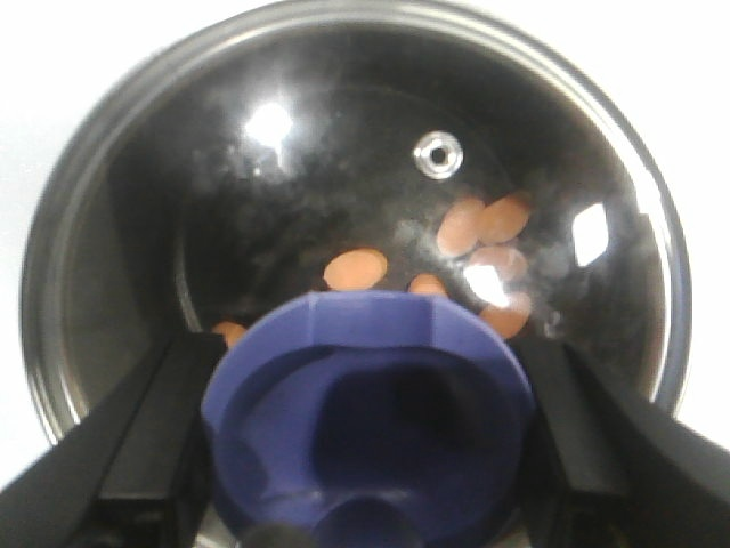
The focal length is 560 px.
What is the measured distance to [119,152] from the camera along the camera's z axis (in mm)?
145

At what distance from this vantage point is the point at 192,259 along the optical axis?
0.22 m

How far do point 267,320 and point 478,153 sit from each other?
13.8 cm

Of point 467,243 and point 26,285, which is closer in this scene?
point 26,285

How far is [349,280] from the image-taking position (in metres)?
0.23

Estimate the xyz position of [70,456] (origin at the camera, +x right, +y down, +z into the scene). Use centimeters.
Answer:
(-4.9, 3.4, 9.4)

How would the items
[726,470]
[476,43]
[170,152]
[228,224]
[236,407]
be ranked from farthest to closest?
[228,224]
[170,152]
[476,43]
[236,407]
[726,470]

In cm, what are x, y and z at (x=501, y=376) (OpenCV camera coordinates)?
(2.7, 2.5, 11.2)

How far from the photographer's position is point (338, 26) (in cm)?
14.2

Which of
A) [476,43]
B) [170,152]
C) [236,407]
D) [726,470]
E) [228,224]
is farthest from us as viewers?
[228,224]

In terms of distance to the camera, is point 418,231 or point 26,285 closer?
point 26,285

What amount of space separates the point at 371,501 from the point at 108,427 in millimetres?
51

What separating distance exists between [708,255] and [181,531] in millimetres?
229

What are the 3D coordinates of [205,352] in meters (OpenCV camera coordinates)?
(-0.035, 0.022, 0.124)

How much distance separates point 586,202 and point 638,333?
4.2 centimetres

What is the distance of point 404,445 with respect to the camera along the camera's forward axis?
0.12 meters

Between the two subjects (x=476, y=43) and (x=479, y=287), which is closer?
(x=476, y=43)

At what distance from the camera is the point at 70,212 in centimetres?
14.2

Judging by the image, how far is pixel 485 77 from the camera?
0.15 m

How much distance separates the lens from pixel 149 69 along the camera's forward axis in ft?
0.47

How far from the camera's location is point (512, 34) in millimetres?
140

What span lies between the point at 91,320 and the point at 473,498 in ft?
0.36
